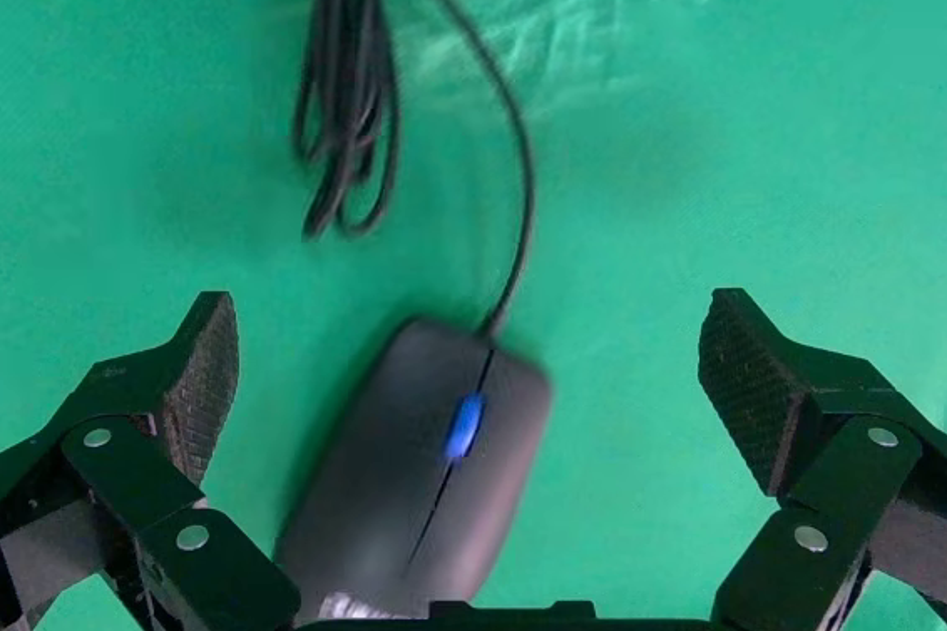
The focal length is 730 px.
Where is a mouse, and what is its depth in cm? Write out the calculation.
Location: (422, 472)
Edges: (327, 446), (504, 537)
Apparent size = sqrt((504 - 327)**2 + (537 - 446)**2) = 199 px
True size ~ 5.7 cm
Distance from the camera = focal length * true size / apparent size = 730 * 5.7 / 199 = 20.9 cm
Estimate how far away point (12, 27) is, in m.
0.170
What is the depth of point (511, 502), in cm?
20.6
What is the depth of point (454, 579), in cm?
20.2
